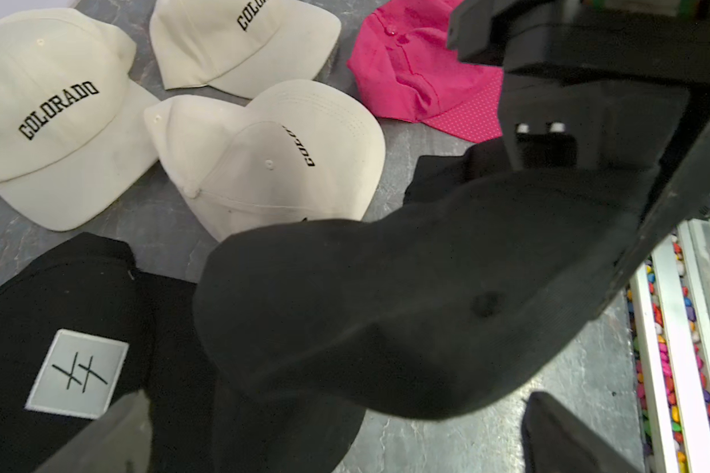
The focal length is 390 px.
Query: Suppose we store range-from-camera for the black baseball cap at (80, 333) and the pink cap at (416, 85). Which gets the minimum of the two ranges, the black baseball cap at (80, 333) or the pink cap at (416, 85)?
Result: The black baseball cap
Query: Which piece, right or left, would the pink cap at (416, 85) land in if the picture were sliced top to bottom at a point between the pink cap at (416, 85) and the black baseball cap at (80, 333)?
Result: Right
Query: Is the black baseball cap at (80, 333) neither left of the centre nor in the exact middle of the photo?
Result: No
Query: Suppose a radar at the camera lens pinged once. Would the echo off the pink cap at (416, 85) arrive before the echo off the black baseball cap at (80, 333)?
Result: No
